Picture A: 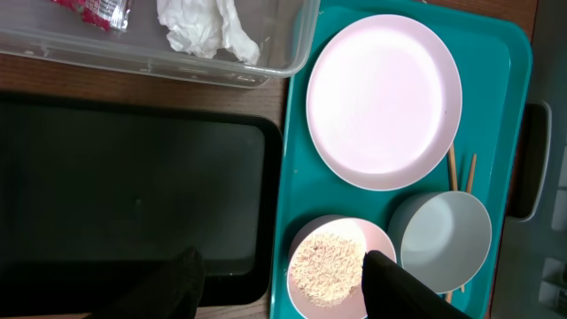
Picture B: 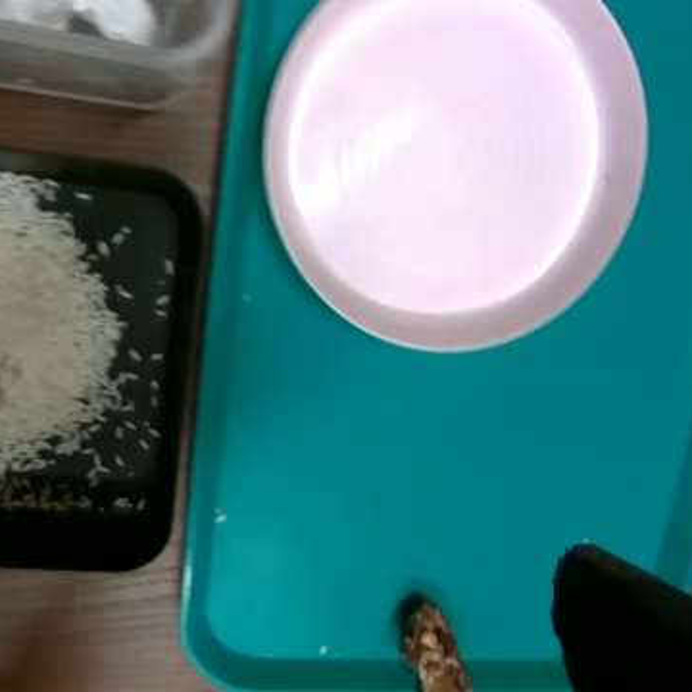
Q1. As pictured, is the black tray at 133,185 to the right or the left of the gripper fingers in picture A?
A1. left

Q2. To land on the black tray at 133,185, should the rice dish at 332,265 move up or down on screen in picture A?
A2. up

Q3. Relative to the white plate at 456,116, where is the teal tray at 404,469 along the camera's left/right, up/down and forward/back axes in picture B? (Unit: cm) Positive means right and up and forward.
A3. (-1.6, -18.0, +3.9)

